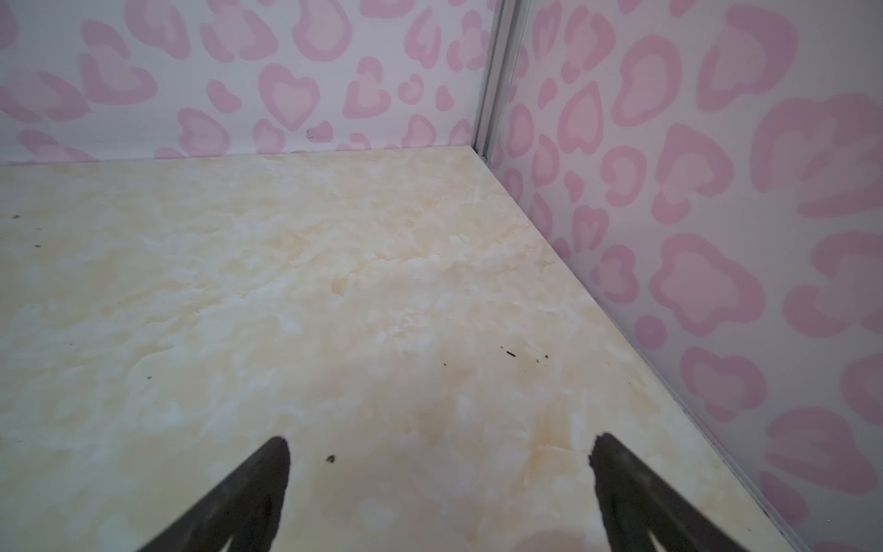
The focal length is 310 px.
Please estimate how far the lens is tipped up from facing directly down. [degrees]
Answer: 44 degrees.
